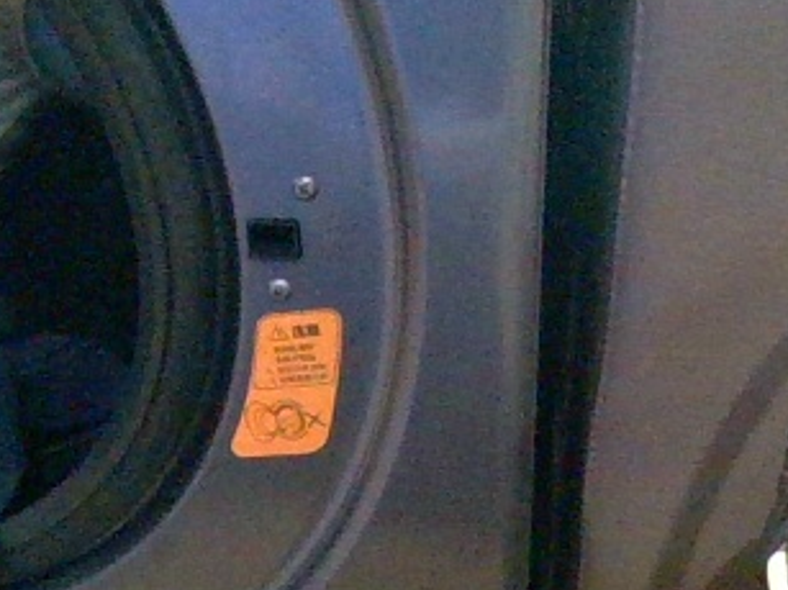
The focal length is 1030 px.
How wide is the orange sticker from the gripper's point of view in inches? Digits only. Answer: 1.2
For this image, determine the depth of the orange sticker. Answer in inches. Digits only. Answer: 14.7
